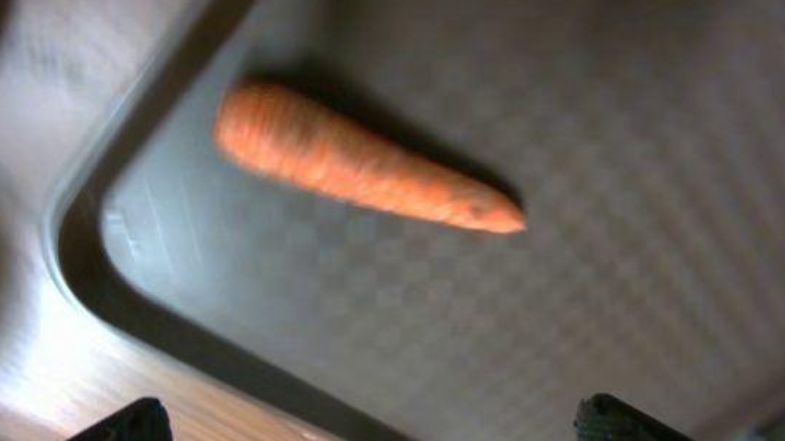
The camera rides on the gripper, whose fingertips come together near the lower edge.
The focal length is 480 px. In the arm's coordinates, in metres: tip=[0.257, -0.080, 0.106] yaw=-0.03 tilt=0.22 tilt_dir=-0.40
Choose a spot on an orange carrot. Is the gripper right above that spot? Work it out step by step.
Orange carrot: pixel (303, 146)
Where the gripper would land: (310, 195)
Gap right in the image: about -0.004 m
Gap up in the image: about 0.029 m
Image right, in the arm's axes = (cos(yaw), sin(yaw)) = (cos(-0.03), sin(-0.03)) = (1.000, -0.030)
Image up, in the arm's axes = (-sin(yaw), cos(yaw)) = (0.030, 1.000)
Move = gap right * image right + gap up * image up = -0.004 * (1.000, -0.030) + 0.029 * (0.030, 1.000) = (-0.003, 0.029) m
New position = tip + move = (0.257, -0.080) + (-0.003, 0.029) = (0.254, -0.051) m
Distance to move = sqrt((-0.003)^2 + 0.029^2) = 0.029 m
Lined up (within 0.02 m)? 0.029 >= 0.02, so no
